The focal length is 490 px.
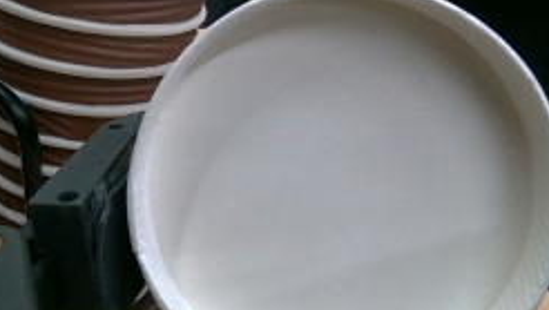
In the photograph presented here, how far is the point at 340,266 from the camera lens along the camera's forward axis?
0.292ft

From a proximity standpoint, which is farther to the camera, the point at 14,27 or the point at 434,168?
the point at 14,27

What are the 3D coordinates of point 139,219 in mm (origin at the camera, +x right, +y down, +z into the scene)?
(-22, 11, 81)

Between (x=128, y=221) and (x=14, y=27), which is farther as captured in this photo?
(x=14, y=27)

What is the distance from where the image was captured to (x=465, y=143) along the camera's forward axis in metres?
0.09

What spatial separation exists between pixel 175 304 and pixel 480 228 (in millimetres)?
55

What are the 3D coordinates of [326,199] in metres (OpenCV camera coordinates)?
(0.010, 0.008, 0.089)

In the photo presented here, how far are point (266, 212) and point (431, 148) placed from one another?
1.29 inches

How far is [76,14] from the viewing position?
6.18 inches

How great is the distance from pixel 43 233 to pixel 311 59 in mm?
53

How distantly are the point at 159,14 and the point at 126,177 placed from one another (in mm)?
99

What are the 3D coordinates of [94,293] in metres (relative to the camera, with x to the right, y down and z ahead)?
(-0.028, 0.022, 0.078)

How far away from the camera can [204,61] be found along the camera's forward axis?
8.4 centimetres

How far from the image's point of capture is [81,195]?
7.5 cm

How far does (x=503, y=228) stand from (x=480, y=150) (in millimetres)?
14

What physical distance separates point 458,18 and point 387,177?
31 mm

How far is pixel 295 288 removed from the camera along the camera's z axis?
0.292ft

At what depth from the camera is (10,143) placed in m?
0.18

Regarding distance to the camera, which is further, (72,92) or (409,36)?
(72,92)

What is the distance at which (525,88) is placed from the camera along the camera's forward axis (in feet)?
0.27

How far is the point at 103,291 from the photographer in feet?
0.26
